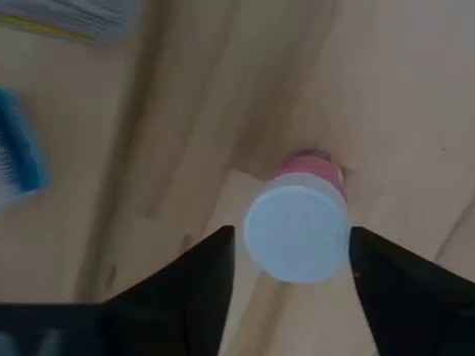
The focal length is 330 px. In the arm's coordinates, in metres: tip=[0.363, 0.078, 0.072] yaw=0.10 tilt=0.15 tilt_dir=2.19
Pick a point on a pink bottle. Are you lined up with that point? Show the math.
Pink bottle: at (298, 226)
Going straight down, the gripper lands at: (298, 245)
Offset right in the image ~ 0.000 m
Offset up in the image ~ 0.008 m
Image right, in the arm's axes = (cos(yaw), sin(yaw)) = (cos(0.10), sin(0.10)) = (0.995, 0.100)
Image up, in the arm's axes = (-sin(yaw), cos(yaw)) = (-0.100, 0.995)
Move = offset right * image right + offset up * image up = 0.000 * (0.995, 0.100) + 0.008 * (-0.100, 0.995) = (-0.001, 0.008) m
Target = tip + move = (0.363, 0.078) + (-0.001, 0.008) = (0.362, 0.086) m
Length of the move = sqrt((-0.001)**2 + 0.008**2) = 0.008 m
Lined up (within 0.02 m)? 0.008 < 0.02, so yes
